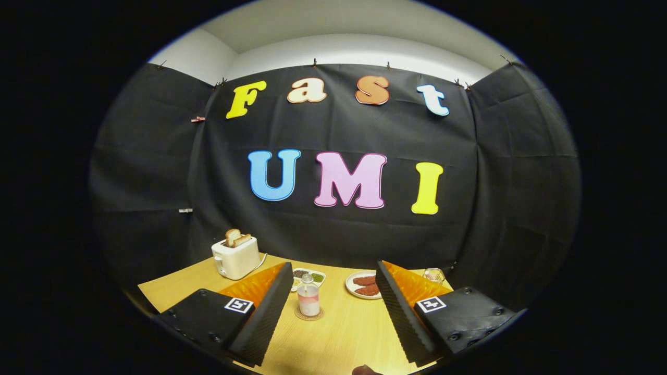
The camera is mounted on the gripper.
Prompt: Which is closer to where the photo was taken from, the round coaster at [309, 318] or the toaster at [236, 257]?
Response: I'd say the round coaster.

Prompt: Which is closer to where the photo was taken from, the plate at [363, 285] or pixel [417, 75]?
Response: I'd say the plate at [363, 285].

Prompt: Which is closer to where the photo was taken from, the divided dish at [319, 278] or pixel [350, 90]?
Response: I'd say the divided dish at [319, 278].

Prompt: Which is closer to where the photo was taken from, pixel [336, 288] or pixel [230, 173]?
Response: I'd say pixel [336, 288].

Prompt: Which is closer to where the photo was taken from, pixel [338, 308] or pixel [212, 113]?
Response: I'd say pixel [338, 308].

